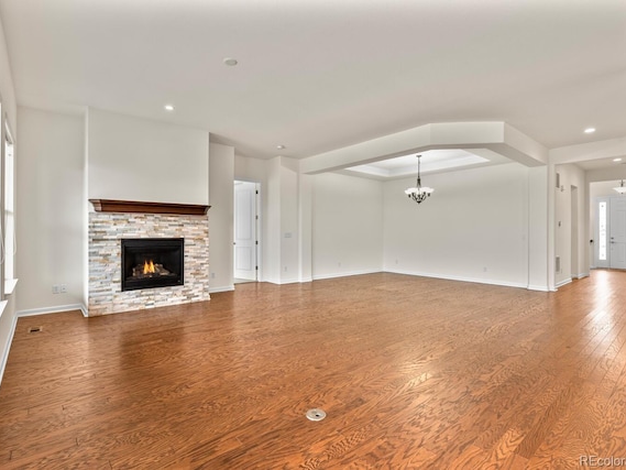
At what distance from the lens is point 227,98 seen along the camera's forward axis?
14.1 feet

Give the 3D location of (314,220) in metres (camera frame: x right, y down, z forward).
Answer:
(0.01, -0.36, 8.62)

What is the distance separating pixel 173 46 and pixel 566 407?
13.7ft

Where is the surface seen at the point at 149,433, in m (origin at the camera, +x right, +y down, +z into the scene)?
(-0.98, 1.18, 2.02)

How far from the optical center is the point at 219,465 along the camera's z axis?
1.76m

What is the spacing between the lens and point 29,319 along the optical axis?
4.42 meters

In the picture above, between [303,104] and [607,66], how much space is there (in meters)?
3.18

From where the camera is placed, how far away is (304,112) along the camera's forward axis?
4827 mm

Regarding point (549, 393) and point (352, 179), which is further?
point (352, 179)

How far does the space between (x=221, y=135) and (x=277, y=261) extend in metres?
3.04

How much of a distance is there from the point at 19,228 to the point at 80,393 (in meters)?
3.32

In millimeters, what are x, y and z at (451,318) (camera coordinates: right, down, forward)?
(1875, 1136, 4803)

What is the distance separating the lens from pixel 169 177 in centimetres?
532

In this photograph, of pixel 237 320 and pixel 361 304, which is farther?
pixel 361 304

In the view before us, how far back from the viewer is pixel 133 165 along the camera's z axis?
196 inches

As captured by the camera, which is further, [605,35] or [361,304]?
[361,304]

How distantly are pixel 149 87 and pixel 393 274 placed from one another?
7.44m

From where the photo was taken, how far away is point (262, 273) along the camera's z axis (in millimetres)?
8049

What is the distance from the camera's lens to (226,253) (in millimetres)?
6723

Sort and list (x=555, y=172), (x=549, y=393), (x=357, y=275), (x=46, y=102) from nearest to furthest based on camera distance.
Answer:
1. (x=549, y=393)
2. (x=46, y=102)
3. (x=555, y=172)
4. (x=357, y=275)

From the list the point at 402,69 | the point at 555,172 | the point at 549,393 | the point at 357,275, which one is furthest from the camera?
the point at 357,275

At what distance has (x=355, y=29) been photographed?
2840mm

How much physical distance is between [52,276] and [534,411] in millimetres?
5787
